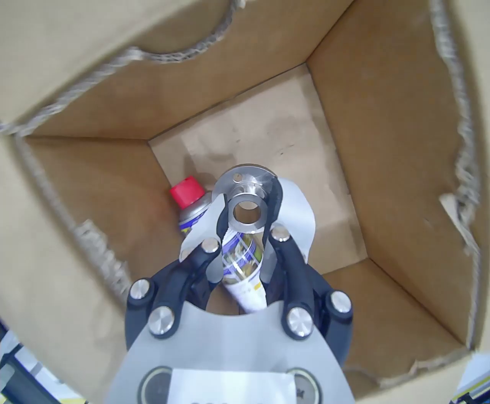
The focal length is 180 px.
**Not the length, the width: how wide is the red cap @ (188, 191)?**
32 mm.

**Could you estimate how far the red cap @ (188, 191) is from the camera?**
204 mm.

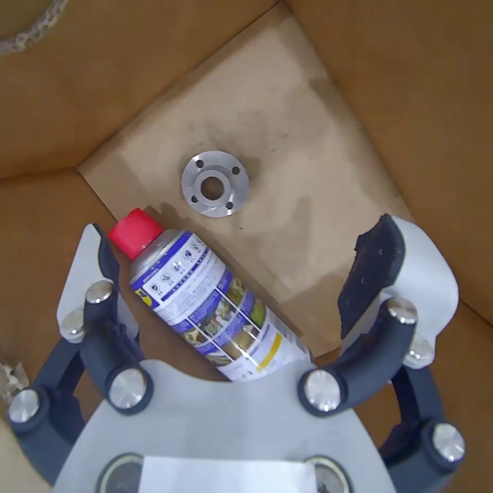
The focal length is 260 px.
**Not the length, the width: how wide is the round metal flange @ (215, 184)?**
56 mm.

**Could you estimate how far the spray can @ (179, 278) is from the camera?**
176 mm.

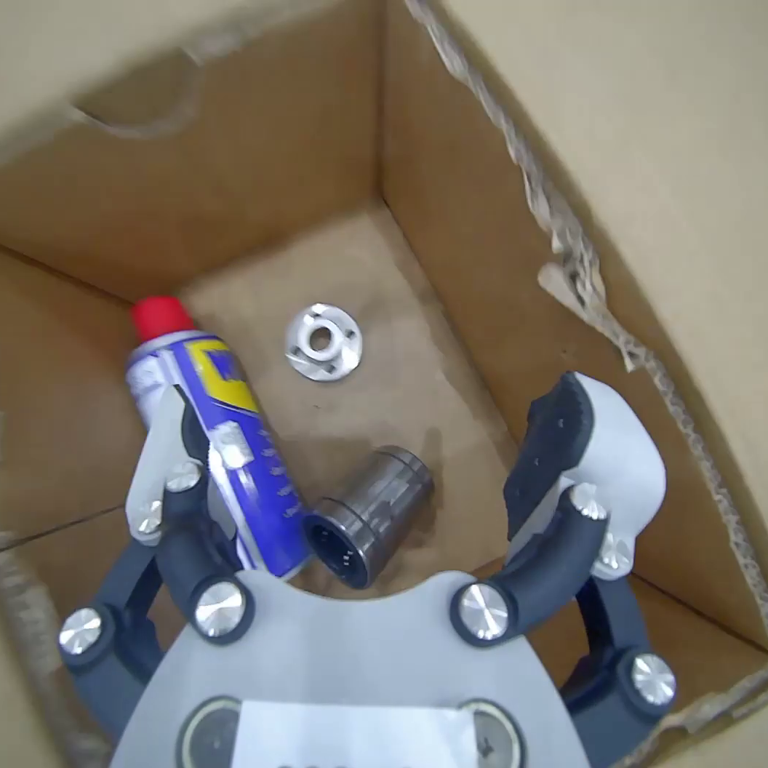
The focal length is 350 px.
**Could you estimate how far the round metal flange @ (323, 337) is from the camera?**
263 mm.

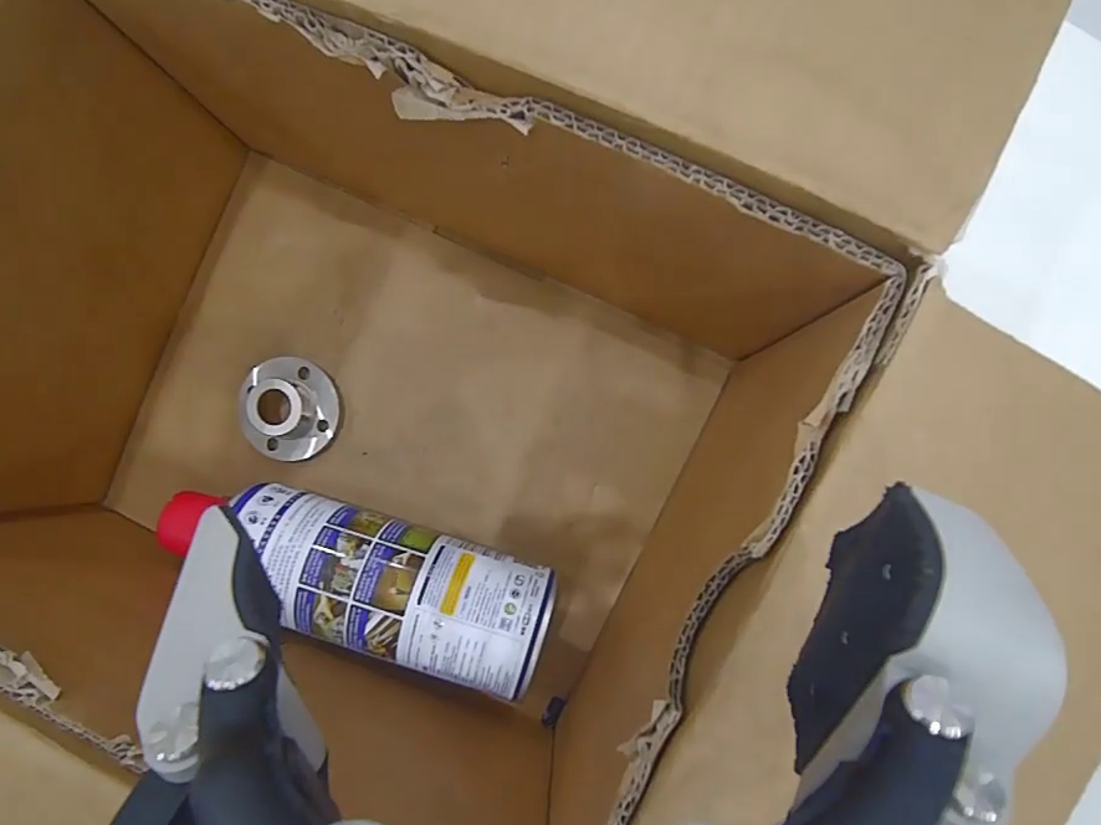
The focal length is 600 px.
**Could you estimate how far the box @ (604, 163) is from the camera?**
169 mm.

